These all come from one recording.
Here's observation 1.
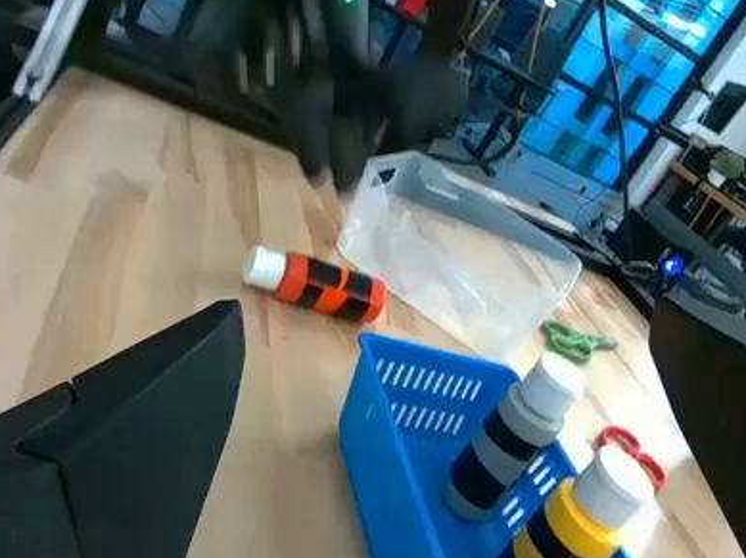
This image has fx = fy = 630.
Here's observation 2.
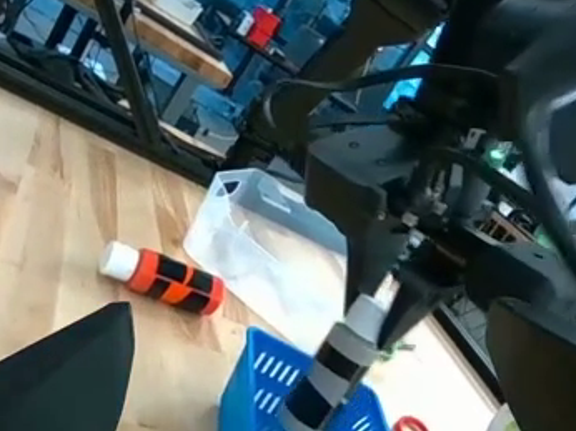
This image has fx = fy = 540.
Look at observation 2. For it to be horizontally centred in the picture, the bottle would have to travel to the right.
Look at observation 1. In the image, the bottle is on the right.
